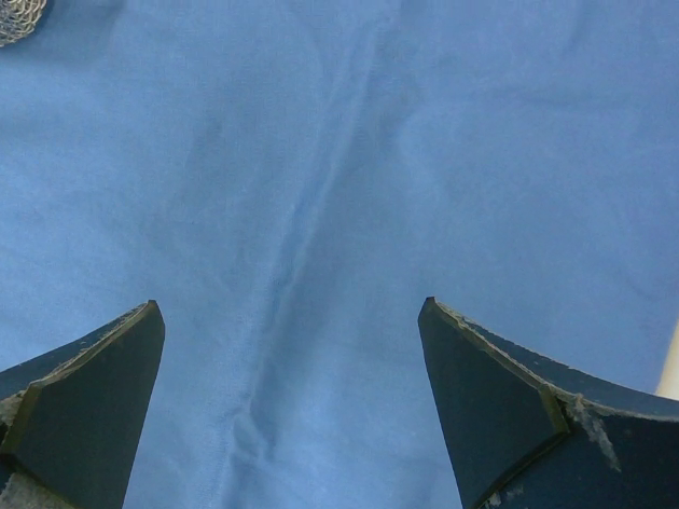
In the direction the gripper is pointing, how far off is the cloth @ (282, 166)? [centimetres] Number only.
12.1

Which side of the fingers is the cloth on, and how far over? [centimetres]
left: 0.5

